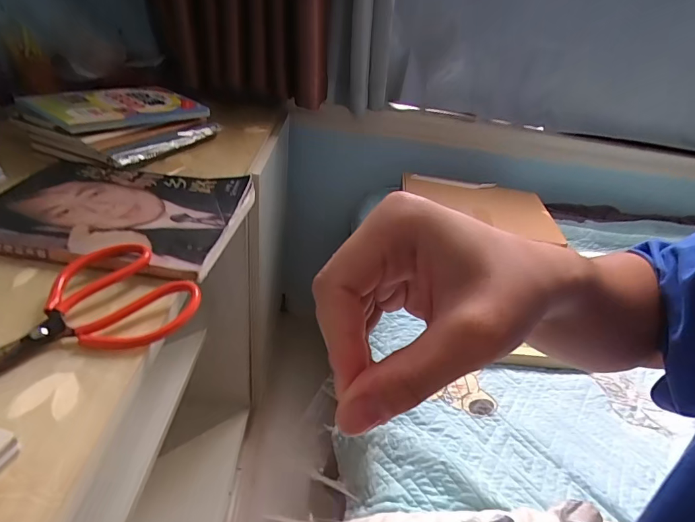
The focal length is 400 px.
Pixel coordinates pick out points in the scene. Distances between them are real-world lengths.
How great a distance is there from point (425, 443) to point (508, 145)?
910 mm

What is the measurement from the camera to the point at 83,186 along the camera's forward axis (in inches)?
19.36

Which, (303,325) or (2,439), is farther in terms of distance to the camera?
(303,325)

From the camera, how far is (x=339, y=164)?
112.5cm

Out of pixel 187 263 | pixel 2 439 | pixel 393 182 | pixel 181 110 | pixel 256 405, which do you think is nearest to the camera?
pixel 2 439

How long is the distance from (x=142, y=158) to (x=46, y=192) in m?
0.134

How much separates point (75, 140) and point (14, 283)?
25.1cm

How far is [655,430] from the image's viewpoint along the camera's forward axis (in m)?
0.572

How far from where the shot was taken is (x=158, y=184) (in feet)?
1.696

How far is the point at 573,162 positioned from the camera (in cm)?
117.7

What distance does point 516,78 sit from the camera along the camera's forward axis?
1.129 metres

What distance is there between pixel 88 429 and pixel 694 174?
5.149ft

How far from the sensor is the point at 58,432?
10.31 inches

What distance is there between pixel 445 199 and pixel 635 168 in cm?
65.1

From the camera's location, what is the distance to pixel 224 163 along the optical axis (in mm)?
698

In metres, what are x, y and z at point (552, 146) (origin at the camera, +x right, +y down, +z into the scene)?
(0.596, -0.332, 1.136)

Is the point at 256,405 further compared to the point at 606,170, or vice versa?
the point at 606,170

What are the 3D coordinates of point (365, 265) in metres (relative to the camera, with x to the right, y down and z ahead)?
(0.008, 0.002, 0.159)

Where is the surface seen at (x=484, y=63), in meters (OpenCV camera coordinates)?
(0.359, -0.513, 1.025)

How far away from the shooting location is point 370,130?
105.0 centimetres

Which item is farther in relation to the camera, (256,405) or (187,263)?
(256,405)

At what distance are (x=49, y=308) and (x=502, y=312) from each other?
0.341 metres

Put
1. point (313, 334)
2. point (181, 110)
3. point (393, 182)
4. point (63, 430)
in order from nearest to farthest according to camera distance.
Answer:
point (63, 430) → point (181, 110) → point (393, 182) → point (313, 334)
